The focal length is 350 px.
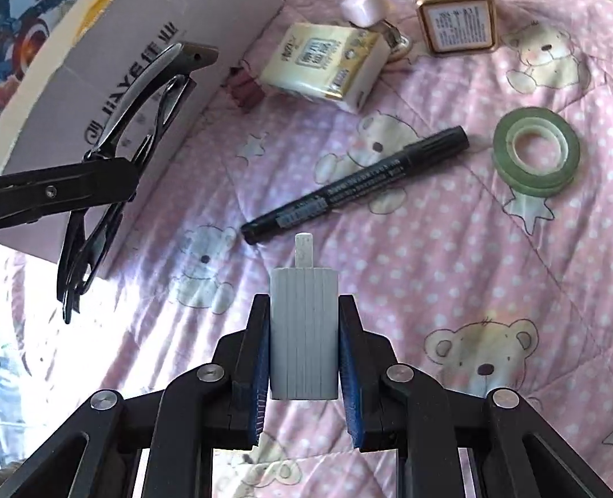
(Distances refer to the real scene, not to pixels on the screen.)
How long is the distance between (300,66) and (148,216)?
165 mm

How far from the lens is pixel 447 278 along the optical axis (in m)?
0.15

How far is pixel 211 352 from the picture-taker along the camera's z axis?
20.1cm

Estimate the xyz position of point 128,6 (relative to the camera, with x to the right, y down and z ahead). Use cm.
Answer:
(-12.0, -15.9, 17.2)

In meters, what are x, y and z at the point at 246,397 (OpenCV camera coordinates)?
(-0.014, 0.035, 0.077)

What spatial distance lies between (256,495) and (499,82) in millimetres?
270

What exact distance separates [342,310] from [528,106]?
6.00 inches

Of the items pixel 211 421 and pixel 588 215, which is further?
pixel 588 215

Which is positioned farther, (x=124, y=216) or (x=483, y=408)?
(x=124, y=216)

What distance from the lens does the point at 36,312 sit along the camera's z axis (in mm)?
318

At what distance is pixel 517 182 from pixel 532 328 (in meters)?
0.07

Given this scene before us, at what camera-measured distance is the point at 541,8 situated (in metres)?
0.16

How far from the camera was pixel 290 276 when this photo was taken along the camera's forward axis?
0.11m

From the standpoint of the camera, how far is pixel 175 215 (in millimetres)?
247

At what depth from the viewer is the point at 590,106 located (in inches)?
5.30

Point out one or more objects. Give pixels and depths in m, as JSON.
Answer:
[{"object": "marker", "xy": [356, 184], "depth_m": 0.178}, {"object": "plug", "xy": [305, 330], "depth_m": 0.105}]

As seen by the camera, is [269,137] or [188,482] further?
[269,137]

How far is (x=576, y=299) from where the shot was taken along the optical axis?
12.4 cm
